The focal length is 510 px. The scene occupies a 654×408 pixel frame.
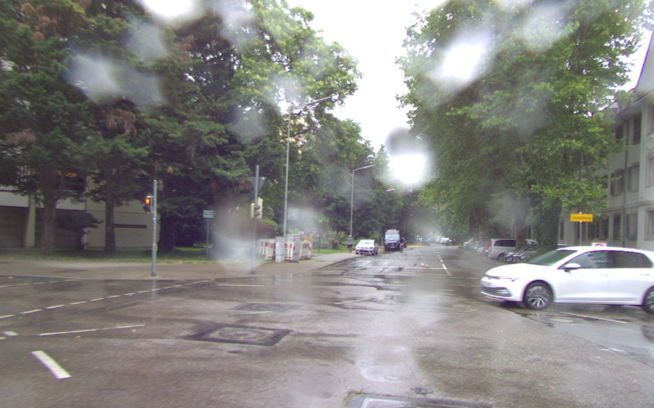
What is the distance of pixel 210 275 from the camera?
19.6 meters

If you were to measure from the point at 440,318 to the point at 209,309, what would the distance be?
450cm

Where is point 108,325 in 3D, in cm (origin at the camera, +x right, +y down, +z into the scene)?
(-360, 192, 809)

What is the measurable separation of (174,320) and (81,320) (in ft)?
5.31

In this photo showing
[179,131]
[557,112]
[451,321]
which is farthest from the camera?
[557,112]

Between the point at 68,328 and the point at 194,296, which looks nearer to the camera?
the point at 68,328

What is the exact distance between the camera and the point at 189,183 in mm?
26640

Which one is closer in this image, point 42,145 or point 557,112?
point 42,145

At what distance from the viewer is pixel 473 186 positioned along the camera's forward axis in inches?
1820

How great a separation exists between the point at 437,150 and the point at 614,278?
31906 mm

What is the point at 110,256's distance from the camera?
85.8ft

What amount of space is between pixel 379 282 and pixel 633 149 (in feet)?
83.6

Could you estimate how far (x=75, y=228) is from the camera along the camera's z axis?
3015 centimetres

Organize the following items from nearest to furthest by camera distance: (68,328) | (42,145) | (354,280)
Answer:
(68,328) < (354,280) < (42,145)

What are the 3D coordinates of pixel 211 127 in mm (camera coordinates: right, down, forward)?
(-5475, -3476, 24105)

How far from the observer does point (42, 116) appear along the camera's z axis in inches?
804

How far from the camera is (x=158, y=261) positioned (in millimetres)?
23057

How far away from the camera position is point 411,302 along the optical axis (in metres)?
11.9

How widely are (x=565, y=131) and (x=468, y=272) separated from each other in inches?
475

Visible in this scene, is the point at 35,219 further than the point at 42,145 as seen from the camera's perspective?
Yes

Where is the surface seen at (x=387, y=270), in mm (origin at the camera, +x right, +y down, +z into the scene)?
(2827, 3049, 24325)

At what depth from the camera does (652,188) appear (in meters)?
30.7

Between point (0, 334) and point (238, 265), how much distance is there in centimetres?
1648
